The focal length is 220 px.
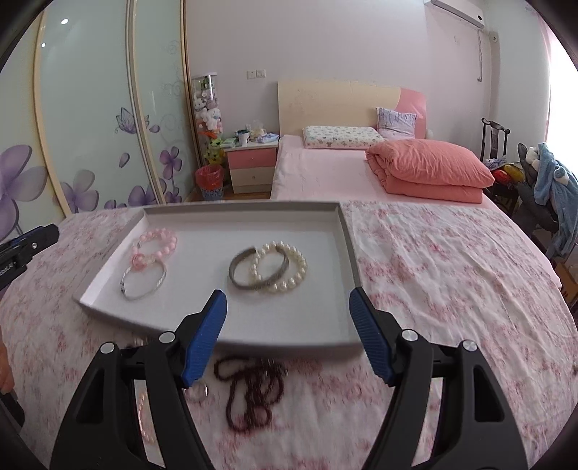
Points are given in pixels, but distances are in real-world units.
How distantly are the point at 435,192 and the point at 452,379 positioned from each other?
115.5 centimetres

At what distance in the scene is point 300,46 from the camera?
148.4 cm

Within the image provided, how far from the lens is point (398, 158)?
92.4 centimetres

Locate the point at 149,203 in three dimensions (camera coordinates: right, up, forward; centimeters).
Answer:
(-100.3, 22.6, 137.6)

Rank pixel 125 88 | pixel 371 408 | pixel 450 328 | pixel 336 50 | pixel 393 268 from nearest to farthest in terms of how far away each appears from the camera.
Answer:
pixel 371 408 → pixel 450 328 → pixel 393 268 → pixel 125 88 → pixel 336 50

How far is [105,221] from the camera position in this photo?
36.9 centimetres

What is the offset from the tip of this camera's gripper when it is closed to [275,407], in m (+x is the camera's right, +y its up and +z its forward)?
(-0.011, -0.093, 0.002)

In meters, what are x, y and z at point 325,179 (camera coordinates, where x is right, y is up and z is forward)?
(0.198, 0.296, 1.164)

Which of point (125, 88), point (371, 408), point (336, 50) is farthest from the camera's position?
point (336, 50)

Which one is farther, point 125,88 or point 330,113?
point 330,113

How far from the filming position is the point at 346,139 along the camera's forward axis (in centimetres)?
155.1

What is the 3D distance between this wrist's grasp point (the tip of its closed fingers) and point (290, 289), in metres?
0.098

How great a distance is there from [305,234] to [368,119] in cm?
198.4

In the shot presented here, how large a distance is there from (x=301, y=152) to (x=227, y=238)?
1.405m

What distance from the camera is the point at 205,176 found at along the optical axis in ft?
5.875

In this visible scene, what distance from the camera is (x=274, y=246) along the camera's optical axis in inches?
10.63

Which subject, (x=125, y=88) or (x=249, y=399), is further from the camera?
(x=125, y=88)

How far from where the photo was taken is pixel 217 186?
1879 millimetres

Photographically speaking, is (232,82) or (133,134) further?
(232,82)

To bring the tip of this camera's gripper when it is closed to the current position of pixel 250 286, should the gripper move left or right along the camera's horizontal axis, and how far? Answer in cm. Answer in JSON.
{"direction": "left", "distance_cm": 3.8}

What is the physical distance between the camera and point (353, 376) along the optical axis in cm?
14.7

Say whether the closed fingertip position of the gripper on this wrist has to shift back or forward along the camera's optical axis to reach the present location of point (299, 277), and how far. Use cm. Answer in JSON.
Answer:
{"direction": "forward", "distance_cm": 9.8}

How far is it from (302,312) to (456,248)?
0.244 meters

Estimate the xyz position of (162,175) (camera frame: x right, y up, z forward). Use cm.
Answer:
(-97.9, 46.1, 148.8)

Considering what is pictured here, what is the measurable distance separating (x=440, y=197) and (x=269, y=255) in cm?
107.7

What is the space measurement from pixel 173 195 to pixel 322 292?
181.8 centimetres

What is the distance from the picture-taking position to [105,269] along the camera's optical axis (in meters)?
0.230
